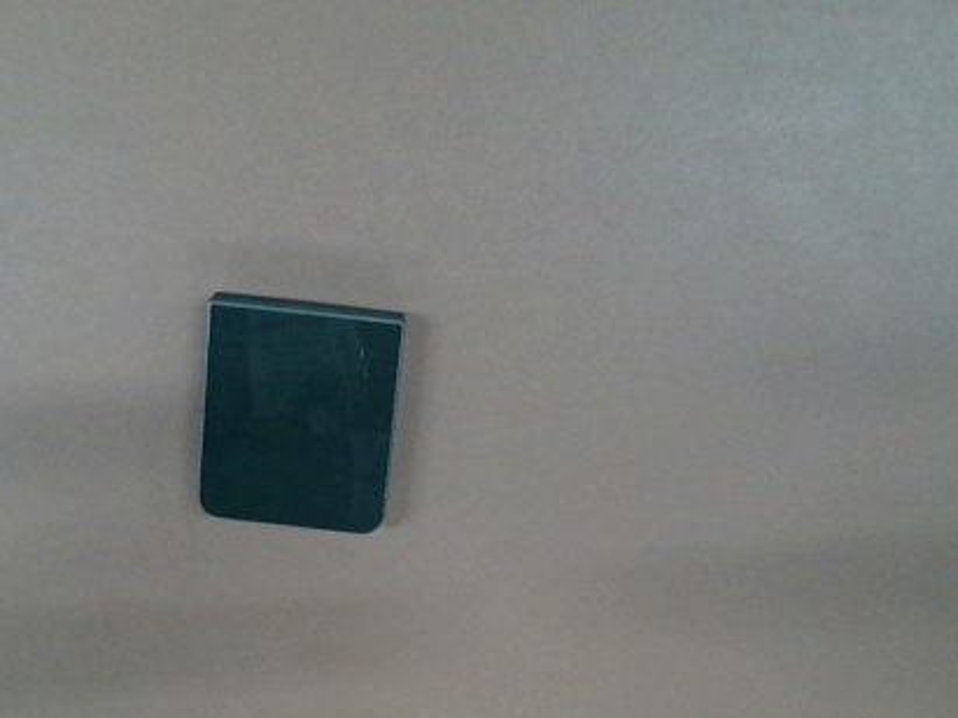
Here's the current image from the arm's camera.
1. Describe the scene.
A dark teal, roughly rectangular object with a shiny face lies on a plain greyish surface. It sits left of centre, with two rounded corners at its lower end. The rest of the surface is empty, with soft shadows and a paler patch at the upper right.
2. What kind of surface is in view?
A plain, smooth greyish surface
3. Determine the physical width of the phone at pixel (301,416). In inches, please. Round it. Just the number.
3
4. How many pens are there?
There are no pens in view.
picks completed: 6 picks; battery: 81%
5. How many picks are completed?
6 picks have been completed.
